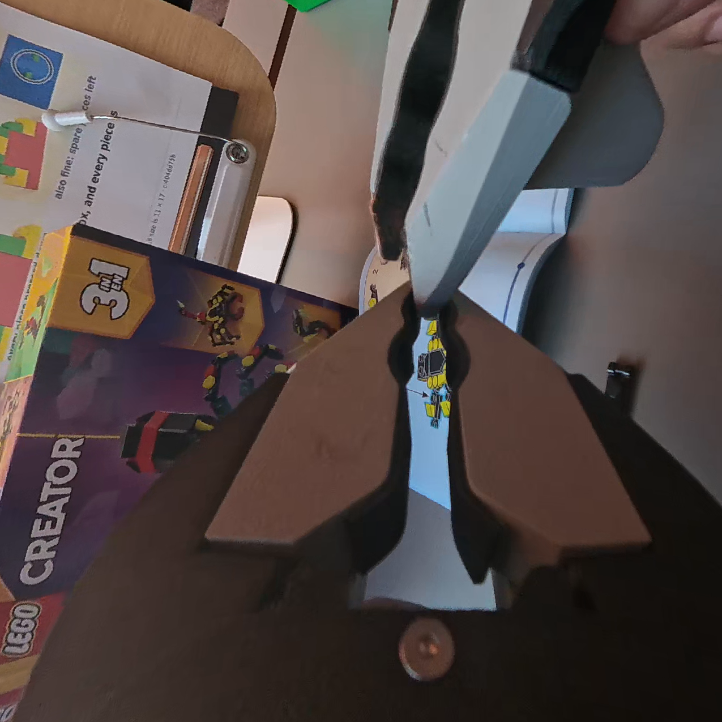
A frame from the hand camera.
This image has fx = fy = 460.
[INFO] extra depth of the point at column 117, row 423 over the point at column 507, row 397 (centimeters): 10.8
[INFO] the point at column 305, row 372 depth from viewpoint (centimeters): 9.9
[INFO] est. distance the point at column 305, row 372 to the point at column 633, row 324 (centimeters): 12.6
